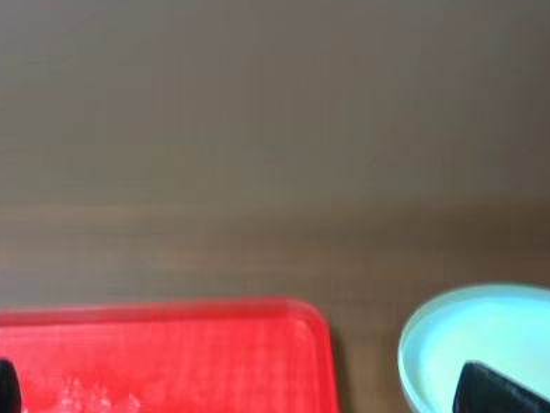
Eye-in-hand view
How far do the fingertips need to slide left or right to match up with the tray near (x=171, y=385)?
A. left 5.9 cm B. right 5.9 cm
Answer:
A
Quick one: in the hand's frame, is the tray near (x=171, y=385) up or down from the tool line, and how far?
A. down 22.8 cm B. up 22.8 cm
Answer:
A
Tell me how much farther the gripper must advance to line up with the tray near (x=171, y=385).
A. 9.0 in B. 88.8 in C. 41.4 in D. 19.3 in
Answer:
A
